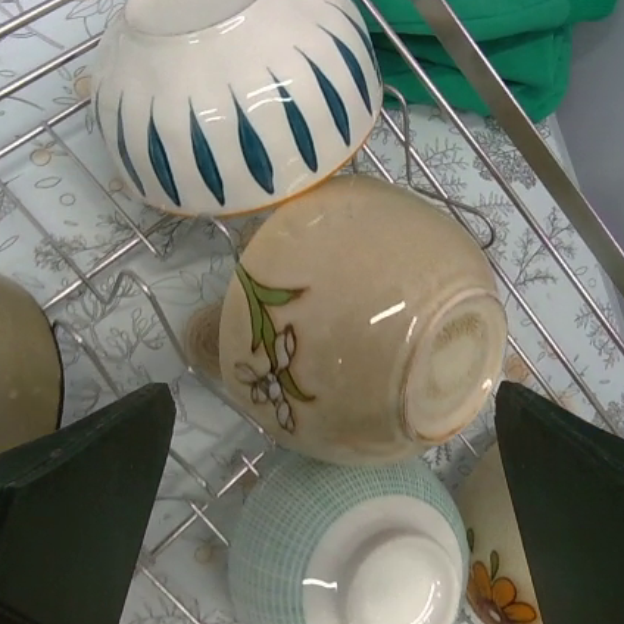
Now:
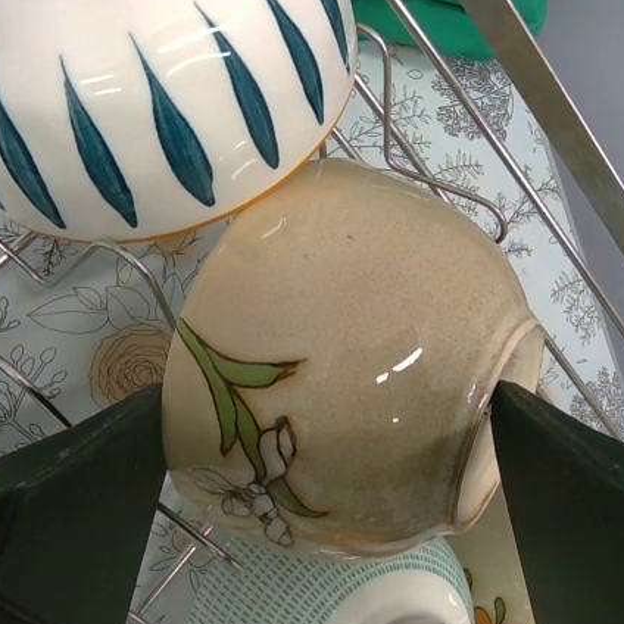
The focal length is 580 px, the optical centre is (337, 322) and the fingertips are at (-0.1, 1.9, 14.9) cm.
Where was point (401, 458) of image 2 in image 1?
[364, 362]
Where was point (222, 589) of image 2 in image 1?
[263, 496]
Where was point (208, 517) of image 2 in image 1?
[244, 409]
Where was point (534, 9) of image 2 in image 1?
[550, 84]
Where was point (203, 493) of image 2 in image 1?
[240, 385]
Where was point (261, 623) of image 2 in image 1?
[288, 517]
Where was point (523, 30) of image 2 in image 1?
[501, 92]
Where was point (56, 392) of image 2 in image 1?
[160, 345]
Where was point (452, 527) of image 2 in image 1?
[408, 433]
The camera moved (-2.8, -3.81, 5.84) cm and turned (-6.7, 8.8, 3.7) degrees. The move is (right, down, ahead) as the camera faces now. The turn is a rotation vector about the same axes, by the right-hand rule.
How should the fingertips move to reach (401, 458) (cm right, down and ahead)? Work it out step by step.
Same point in image 1: (364, 362)
Lens distortion: small
With the camera's turn undone = (364, 362) rotated by (6.7, -8.8, -3.7) degrees = (275, 295)
Shift in y = 295 - 458 = -163 px
Pixels from centre = 295 - 322 = -27 px
Depth = (focal length * move down - pixels from centre * move ahead) / shift = (580 * (-3.81) - (-27) * 5.84) / (-163) = (-2209.8 - (-157.68)) / (-163) = -2052.12 / (-163) = 12.6 cm
Right of the camera = (x - centre x) * depth / focal length = (401 - 337) * 12.6 / 580 = 1.4 cm
Down from the camera = (y - centre y) * depth / focal length = (458 - 322) * 12.6 / 580 = 3.0 cm
Offset = (right, down, depth) - fingertips = (1.4, 3.0, 12.6) - (-0.1, 1.9, 14.9) = (1.5, 1.1, -2.3) cm
Between the fingers? maybe
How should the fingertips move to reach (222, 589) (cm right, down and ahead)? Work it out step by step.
Same point in image 1: (263, 496)
Lens distortion: small
With the camera's turn undone = (263, 496) rotated by (6.7, -8.8, -3.7) degrees = (183, 436)
Shift in y = 436 - 589 = -153 px
Pixels from centre = 436 - 322 = 114 px
Depth = (focal length * move down - pixels from centre * move ahead) / shift = (580 * (-3.81) - 114 * 5.84) / (-153) = (-2209.8 - 665.76) / (-153) = -2875.56 / (-153) = 18.8 cm
Right of the camera = (x - centre x) * depth / focal length = (222 - 337) * 18.8 / 580 = -3.7 cm
Down from the camera = (y - centre y) * depth / focal length = (589 - 322) * 18.8 / 580 = 8.7 cm
Offset = (right, down, depth) - fingertips = (-3.7, 8.7, 18.8) - (-0.1, 1.9, 14.9) = (-3.6, 6.8, 3.9) cm
Between the fingers? no
